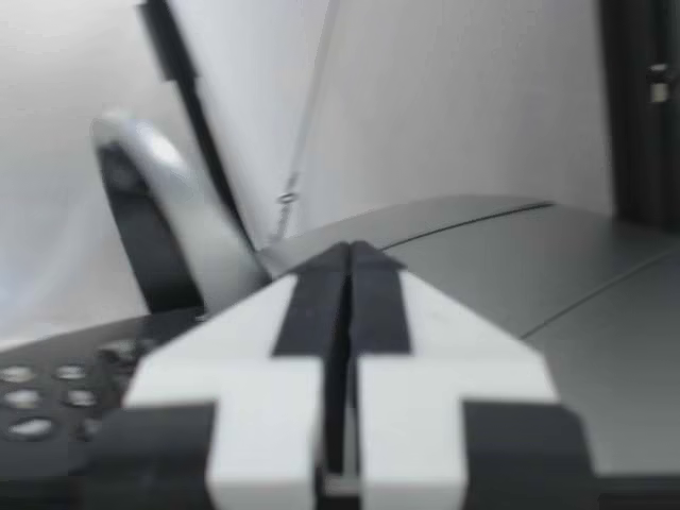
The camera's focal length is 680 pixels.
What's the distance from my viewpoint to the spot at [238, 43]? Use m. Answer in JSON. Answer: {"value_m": 0.658}
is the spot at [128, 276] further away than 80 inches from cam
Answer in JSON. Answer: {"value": false}
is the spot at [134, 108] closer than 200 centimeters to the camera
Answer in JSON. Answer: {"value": true}
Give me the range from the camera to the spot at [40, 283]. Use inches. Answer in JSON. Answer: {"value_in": 33.7}
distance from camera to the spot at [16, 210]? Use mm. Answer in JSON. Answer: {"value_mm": 805}
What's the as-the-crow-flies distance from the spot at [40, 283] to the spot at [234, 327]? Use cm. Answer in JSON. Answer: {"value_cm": 85.7}
